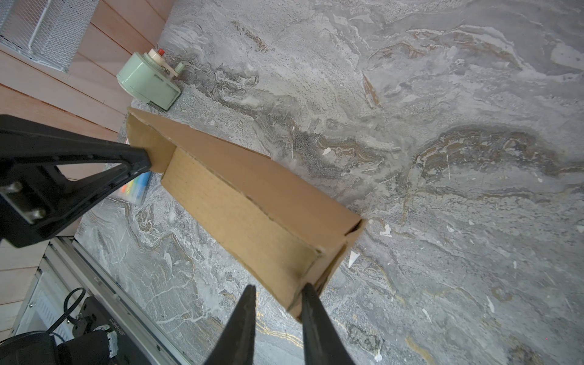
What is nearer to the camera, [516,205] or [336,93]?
[516,205]

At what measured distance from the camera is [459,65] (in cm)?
24.3

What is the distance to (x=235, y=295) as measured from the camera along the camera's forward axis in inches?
11.41

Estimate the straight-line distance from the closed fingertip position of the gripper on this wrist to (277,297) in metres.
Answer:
0.027

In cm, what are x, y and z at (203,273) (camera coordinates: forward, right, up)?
(31.6, -11.3, -13.7)

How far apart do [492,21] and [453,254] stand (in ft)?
0.839

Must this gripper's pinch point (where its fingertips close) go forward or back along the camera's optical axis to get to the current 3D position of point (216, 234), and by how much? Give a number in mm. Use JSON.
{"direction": "forward", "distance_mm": 50}

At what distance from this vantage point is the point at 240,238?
0.441 feet

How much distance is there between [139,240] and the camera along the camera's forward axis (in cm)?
38.2

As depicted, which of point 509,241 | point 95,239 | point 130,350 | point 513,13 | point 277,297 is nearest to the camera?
point 277,297

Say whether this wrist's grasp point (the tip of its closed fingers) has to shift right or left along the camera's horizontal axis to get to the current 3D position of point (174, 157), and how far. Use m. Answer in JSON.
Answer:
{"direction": "left", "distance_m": 0.081}

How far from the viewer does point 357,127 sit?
0.274 metres

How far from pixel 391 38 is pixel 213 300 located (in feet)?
1.410

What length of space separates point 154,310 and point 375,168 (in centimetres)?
39.8

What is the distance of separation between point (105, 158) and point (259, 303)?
0.235 m

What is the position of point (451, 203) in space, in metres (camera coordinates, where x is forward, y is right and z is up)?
(0.219, 0.187, -0.025)

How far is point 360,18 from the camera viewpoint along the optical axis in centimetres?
30.5

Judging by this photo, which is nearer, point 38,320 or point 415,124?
point 415,124

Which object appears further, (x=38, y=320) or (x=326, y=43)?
(x=38, y=320)

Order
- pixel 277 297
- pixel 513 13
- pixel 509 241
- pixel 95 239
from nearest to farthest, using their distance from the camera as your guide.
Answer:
pixel 277 297 → pixel 509 241 → pixel 513 13 → pixel 95 239

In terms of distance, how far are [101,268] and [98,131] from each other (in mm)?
313

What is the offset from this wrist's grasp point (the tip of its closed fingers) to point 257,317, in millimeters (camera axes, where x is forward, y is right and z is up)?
(177, -25, -123)

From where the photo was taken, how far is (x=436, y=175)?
0.230 meters

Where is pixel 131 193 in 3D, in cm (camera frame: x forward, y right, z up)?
(39.5, -28.1, -2.7)

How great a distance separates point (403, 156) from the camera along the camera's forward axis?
0.246m

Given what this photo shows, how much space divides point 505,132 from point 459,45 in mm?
112

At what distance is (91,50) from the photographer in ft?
1.515
